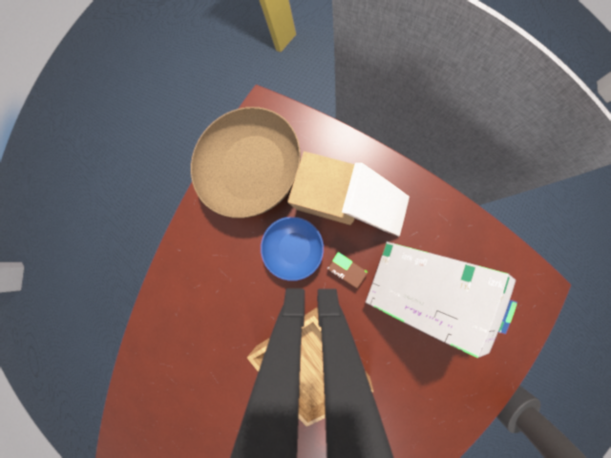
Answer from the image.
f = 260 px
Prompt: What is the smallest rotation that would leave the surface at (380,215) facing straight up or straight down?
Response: 46°

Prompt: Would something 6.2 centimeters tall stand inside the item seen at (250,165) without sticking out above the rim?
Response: no

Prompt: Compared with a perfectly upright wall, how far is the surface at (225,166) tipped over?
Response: 89°

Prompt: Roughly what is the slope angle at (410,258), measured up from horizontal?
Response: 51°

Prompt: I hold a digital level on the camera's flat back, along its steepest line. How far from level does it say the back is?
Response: 7°

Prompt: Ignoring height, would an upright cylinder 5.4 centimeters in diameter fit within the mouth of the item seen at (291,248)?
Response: yes

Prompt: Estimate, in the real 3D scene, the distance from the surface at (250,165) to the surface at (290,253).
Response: 15.3 centimeters

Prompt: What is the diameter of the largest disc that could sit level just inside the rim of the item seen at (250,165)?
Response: 16.8 centimeters

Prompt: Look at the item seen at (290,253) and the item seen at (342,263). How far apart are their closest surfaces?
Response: 1.5 centimeters

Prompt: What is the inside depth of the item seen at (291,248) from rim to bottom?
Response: 2.8 centimeters

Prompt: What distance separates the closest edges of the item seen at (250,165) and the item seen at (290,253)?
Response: 2.0 centimeters

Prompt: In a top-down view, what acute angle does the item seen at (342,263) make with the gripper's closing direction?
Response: 34°

